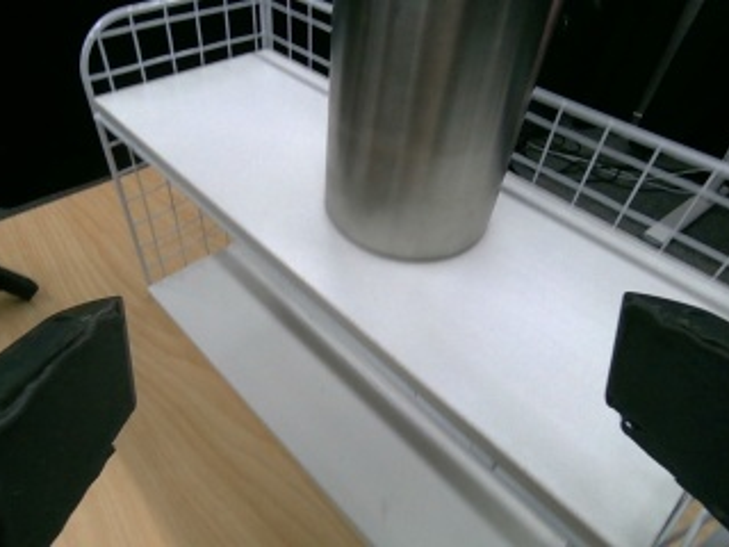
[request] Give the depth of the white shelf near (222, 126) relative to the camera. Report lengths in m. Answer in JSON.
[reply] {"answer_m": 0.313}
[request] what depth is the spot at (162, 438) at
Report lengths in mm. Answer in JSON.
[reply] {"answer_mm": 378}
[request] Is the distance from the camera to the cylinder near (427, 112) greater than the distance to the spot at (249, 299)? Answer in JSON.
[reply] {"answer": false}
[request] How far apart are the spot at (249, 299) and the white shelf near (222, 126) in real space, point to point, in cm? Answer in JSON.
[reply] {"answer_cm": 20.4}
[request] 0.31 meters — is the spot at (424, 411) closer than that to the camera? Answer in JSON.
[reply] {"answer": false}
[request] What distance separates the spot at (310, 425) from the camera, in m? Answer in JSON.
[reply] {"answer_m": 0.392}
